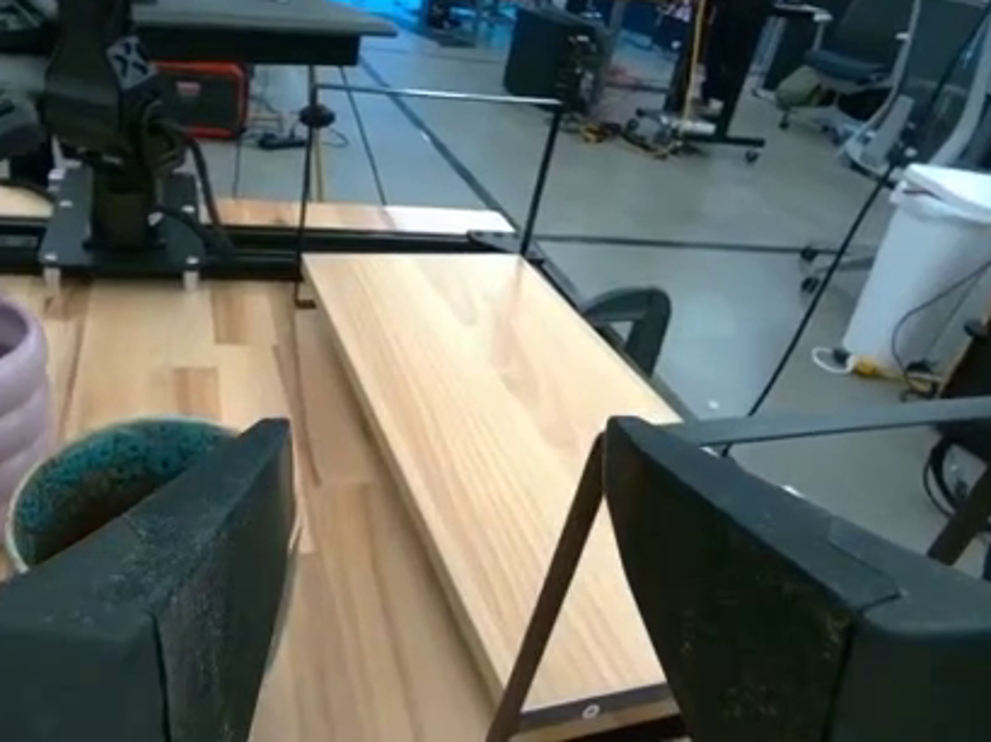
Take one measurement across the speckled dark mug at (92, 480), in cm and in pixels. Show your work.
Real size ≈ 8.1 cm
Opposite edges: (6, 536), (189, 418)
Apparent size = √((189 − 6)² + (536 − 418)²) = 218 px
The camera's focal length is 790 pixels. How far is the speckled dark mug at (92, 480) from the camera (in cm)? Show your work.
Depth = focal length × real size ÷ apparent size = 790 × 8.1 ÷ 218 = 29.4 cm
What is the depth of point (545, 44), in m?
4.639
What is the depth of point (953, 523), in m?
0.338
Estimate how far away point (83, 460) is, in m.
0.301
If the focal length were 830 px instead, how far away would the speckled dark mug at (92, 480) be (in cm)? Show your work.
Depth = focal length × real size ÷ apparent size = 830 × 8.1 ÷ 218 = 30.8 cm
